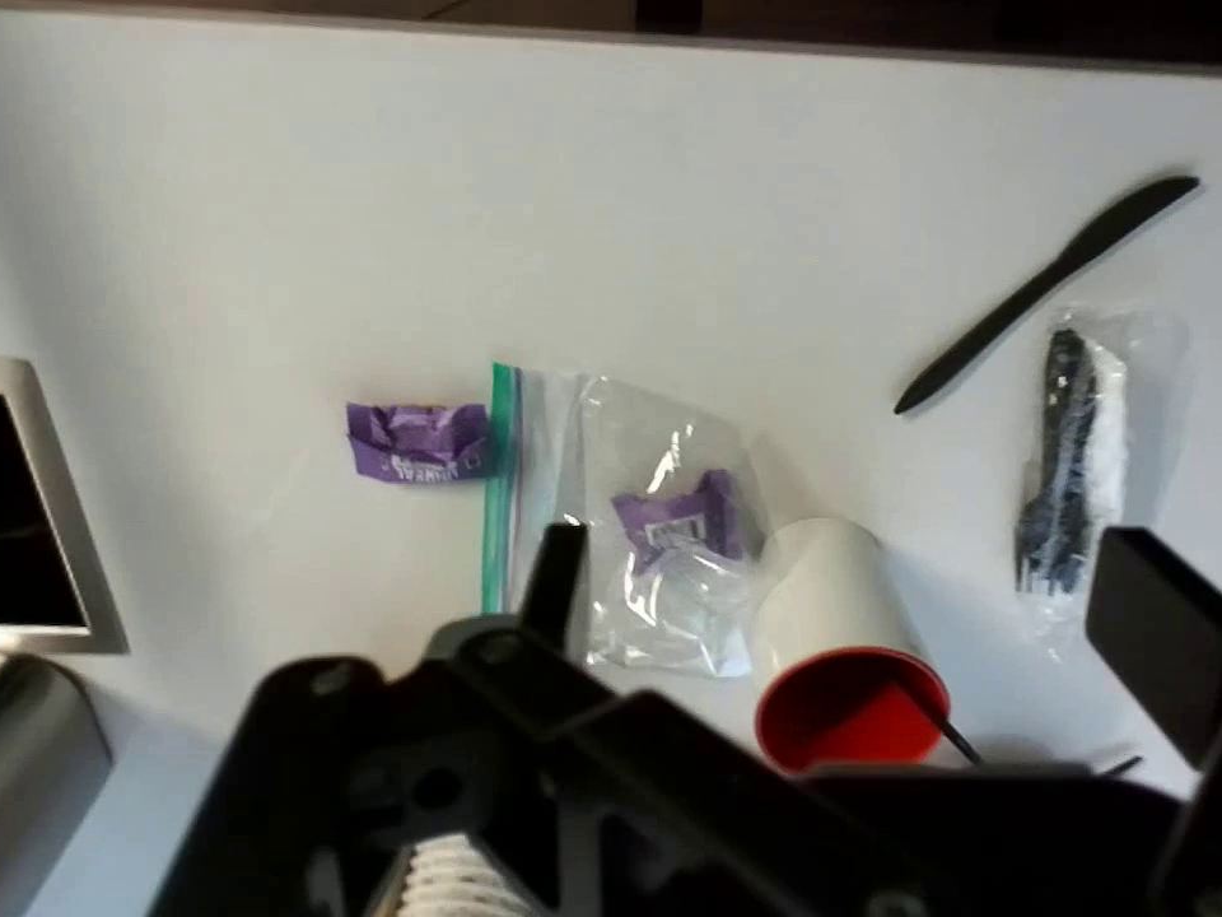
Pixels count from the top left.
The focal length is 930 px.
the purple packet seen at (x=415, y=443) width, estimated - 0.040 meters
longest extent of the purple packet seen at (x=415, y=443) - 0.069 meters
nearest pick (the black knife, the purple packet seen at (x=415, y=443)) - the black knife
